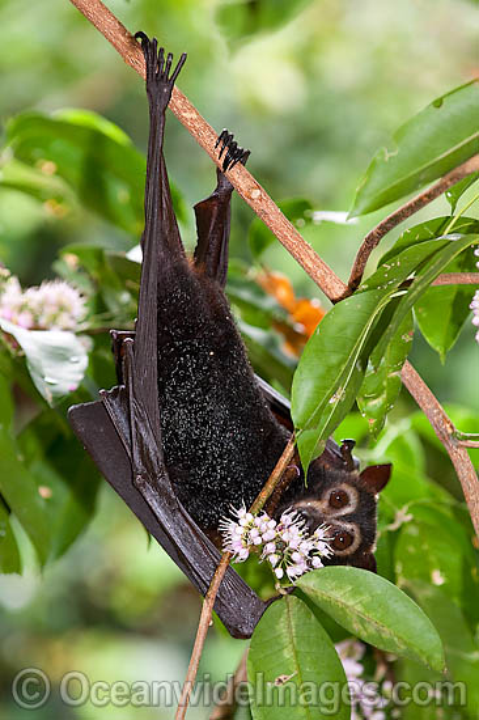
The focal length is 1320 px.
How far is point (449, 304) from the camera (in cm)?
76.6
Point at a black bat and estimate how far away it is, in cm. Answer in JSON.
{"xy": [206, 399], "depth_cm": 79.2}
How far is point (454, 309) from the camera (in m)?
0.767
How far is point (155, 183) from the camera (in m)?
0.740
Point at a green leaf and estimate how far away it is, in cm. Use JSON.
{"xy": [87, 162], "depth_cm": 98.5}
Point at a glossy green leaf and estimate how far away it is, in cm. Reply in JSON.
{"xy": [333, 369], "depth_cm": 64.8}
